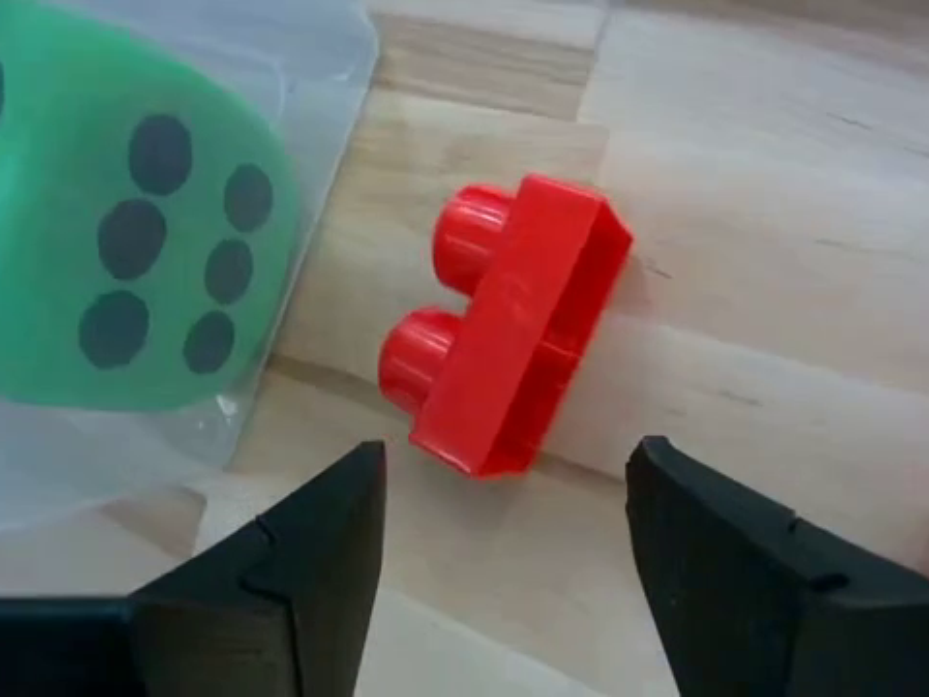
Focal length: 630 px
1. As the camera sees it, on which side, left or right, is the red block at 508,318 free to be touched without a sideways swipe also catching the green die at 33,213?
Right.
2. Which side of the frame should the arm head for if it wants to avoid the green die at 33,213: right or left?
Right.
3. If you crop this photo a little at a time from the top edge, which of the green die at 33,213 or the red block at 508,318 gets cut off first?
The green die.
